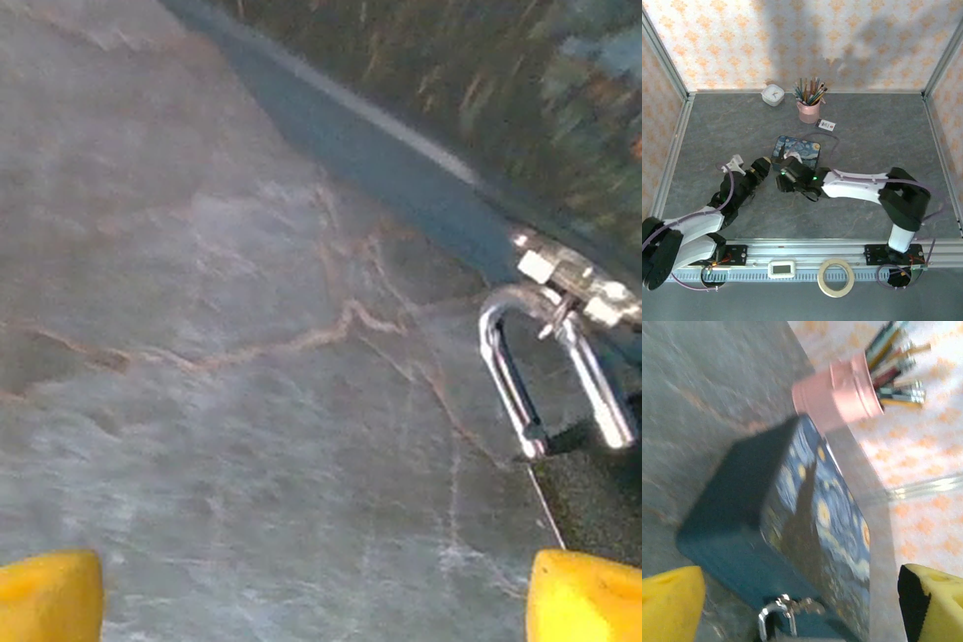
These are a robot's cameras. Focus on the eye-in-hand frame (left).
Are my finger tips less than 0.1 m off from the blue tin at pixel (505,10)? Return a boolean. true
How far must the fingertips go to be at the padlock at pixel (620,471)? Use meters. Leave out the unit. 0.066
